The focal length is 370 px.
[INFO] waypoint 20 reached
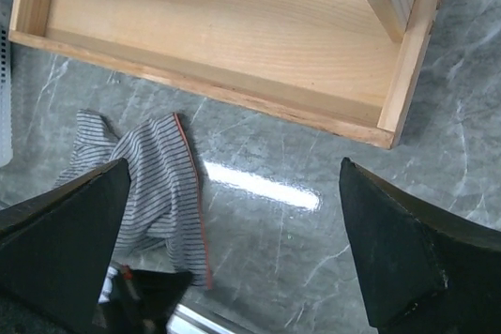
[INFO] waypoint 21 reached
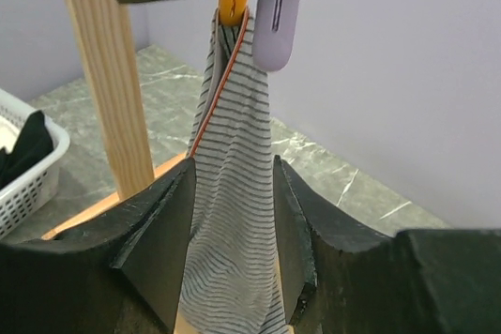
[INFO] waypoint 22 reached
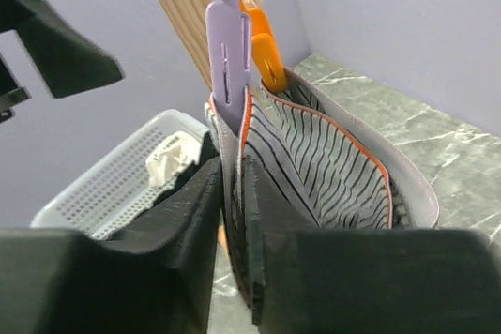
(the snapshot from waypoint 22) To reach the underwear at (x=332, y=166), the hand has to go right.
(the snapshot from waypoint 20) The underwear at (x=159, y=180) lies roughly 36 cm from the fingertips.
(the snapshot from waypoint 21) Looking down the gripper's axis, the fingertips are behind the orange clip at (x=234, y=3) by 10 cm.
